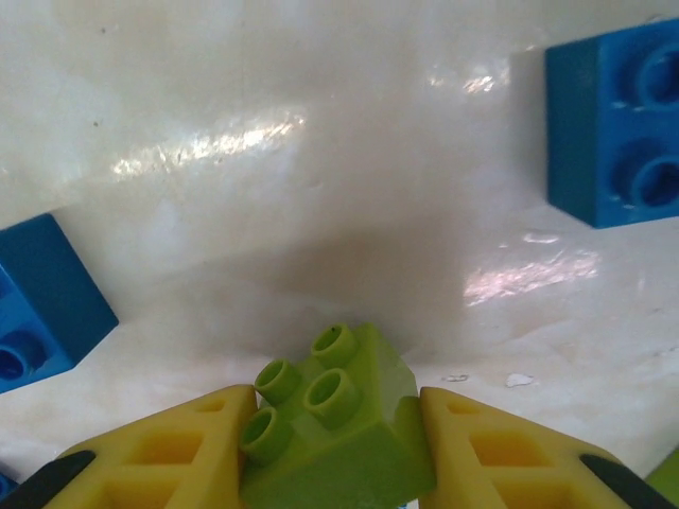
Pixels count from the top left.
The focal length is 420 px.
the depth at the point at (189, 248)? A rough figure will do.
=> 98 mm
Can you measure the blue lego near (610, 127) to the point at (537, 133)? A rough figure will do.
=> 20 mm
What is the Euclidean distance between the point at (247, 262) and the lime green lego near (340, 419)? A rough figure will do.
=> 42 mm
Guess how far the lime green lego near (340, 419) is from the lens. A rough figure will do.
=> 77 mm
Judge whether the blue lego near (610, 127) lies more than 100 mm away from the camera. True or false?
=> false
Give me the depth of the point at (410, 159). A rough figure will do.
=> 89 mm
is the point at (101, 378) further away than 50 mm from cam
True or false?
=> true
